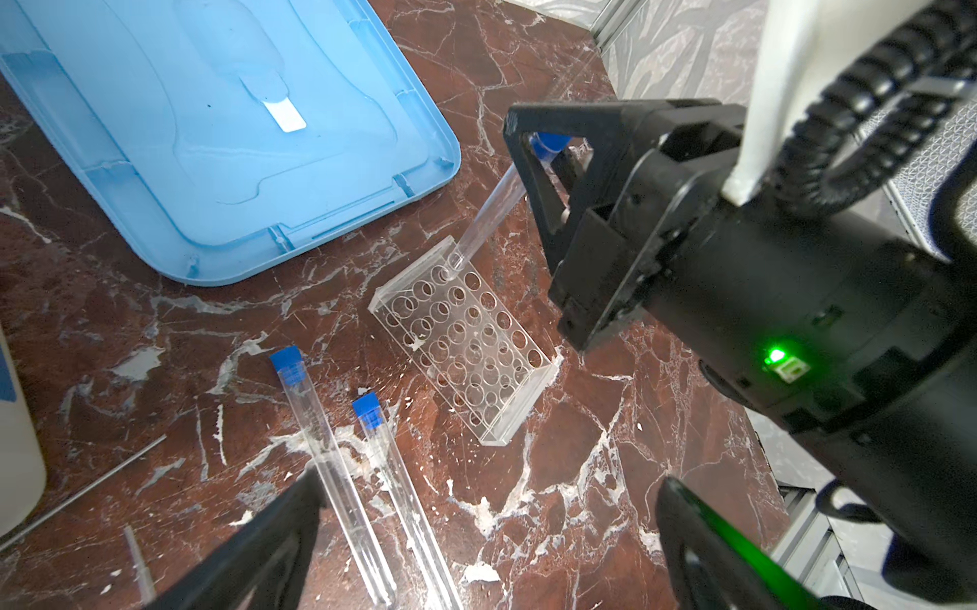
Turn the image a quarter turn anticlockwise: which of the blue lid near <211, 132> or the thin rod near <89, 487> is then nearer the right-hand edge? the thin rod
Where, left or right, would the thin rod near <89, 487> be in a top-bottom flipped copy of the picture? left
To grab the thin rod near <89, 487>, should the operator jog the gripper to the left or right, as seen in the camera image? left
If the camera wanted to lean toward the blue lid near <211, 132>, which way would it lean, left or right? left
